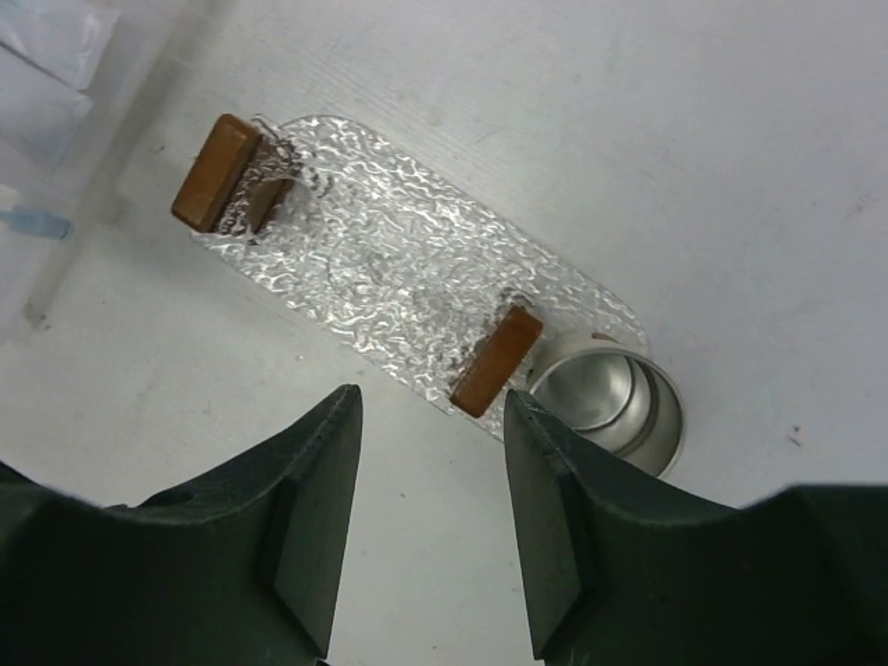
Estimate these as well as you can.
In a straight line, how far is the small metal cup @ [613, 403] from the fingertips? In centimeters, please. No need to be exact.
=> 23cm
